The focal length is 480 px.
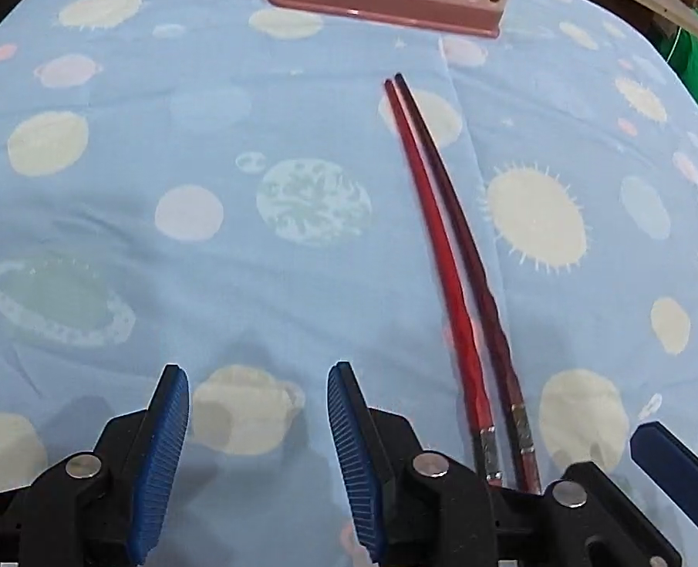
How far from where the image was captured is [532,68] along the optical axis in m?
0.31

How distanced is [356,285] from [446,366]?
0.161ft

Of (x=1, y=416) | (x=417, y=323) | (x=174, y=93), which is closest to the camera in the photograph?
(x=1, y=416)

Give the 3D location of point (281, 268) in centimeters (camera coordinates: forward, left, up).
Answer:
(18.9, 2.7, 0.6)

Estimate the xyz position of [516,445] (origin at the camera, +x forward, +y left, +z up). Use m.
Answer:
(0.171, -0.068, -0.063)

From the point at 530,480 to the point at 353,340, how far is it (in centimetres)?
9.1

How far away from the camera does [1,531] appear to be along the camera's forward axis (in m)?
0.06

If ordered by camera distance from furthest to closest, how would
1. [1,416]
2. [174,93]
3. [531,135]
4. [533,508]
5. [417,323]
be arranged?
[531,135] > [174,93] > [417,323] > [1,416] > [533,508]

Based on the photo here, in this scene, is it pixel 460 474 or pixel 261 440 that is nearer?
pixel 460 474

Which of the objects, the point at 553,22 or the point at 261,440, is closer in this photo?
the point at 261,440

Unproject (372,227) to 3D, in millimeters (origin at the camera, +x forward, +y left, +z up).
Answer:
(210, -10, 25)

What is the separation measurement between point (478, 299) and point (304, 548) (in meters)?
0.12

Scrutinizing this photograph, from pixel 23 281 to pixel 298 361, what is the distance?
11.6 cm

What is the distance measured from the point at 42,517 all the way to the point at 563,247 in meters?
0.24

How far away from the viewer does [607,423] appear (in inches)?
7.35

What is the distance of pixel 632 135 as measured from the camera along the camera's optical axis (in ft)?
1.00

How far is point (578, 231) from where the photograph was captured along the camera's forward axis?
9.34 inches

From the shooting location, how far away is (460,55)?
0.976 ft

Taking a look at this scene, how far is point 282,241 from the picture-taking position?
19.5 cm

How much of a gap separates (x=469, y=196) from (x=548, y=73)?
17.1cm

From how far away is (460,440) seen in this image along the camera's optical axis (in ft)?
0.56

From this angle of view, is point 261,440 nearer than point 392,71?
Yes

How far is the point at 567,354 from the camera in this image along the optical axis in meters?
0.20
